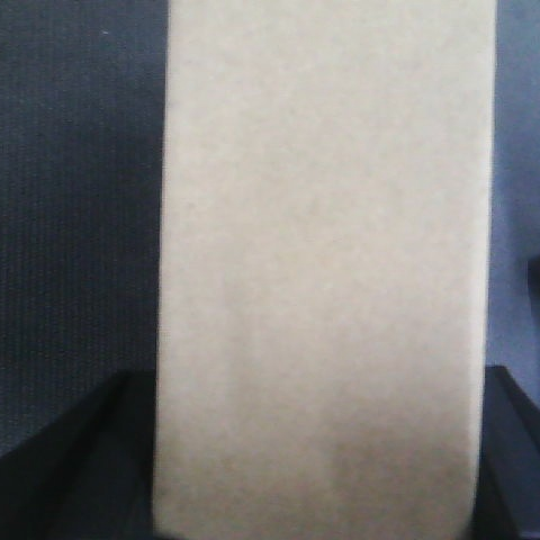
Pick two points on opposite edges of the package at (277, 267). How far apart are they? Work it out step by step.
Physical size ≈ 4.3 cm
Edges: (160, 264), (487, 274)
Size in pixels = √((487 − 160)² + (274 − 264)²) = 327 px
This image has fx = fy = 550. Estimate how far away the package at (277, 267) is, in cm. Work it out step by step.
Distance from the camera = focal length × physical size / size in pixels = 550 × 4.3 / 327 = 7.2 cm
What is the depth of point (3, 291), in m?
0.201
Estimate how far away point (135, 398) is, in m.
0.088
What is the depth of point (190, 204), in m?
0.073
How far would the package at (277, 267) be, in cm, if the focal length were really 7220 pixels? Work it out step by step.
Distance from the camera = focal length × physical size / size in pixels = 7220 × 4.3 / 327 = 94.9 cm
